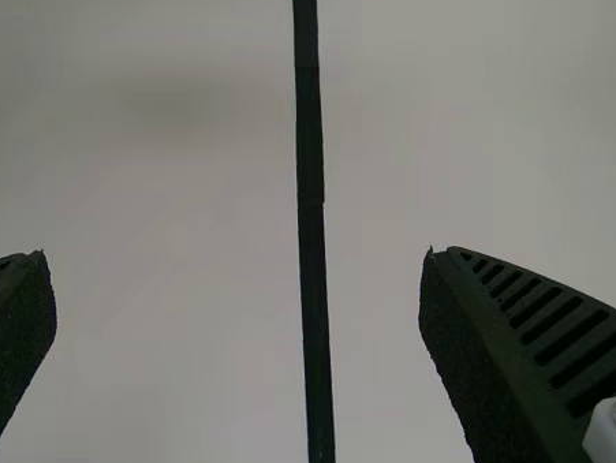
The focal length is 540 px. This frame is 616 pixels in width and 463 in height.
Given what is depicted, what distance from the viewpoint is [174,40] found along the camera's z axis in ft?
1.340

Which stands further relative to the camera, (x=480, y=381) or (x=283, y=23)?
(x=283, y=23)

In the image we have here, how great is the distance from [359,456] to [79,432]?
0.186 meters

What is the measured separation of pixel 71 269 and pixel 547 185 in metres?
0.349

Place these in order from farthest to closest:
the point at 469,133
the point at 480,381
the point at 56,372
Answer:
the point at 469,133
the point at 56,372
the point at 480,381

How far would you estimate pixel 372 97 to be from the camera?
41.0cm

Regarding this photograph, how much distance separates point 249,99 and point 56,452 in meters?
0.280

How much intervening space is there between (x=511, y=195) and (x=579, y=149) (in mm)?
67

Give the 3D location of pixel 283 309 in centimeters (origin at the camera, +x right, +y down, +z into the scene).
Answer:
(-1.7, 5.4, 37.2)

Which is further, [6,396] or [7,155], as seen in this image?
[7,155]

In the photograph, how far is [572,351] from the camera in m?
0.081

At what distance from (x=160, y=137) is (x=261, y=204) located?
0.091m

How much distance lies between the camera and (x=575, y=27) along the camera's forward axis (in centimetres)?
43.5

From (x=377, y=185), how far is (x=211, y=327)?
0.156 metres

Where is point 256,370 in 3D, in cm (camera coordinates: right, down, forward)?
(-3.5, 9.4, 36.2)

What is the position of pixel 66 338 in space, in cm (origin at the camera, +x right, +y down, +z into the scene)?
(-16.5, 7.3, 35.7)

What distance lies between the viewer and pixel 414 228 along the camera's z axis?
1.282 ft

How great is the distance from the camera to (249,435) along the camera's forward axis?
0.353m

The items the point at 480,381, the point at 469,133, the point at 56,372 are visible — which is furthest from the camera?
the point at 469,133

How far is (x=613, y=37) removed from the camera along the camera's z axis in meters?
0.436

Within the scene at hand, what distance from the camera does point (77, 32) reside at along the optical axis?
0.405 meters

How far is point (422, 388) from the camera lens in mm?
368
